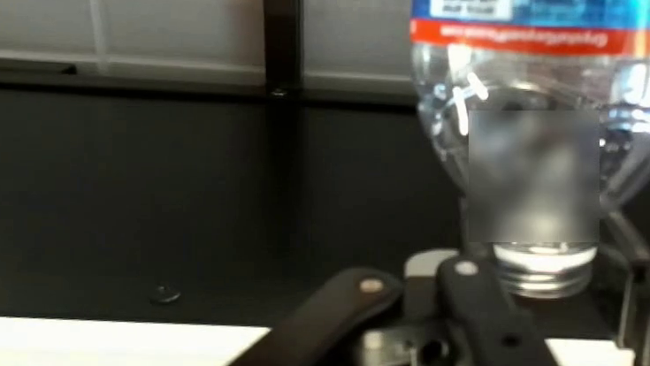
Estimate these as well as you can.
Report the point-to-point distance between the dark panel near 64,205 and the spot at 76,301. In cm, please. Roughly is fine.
8 centimeters

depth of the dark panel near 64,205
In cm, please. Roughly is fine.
31 centimeters

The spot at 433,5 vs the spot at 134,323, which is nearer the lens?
The spot at 433,5

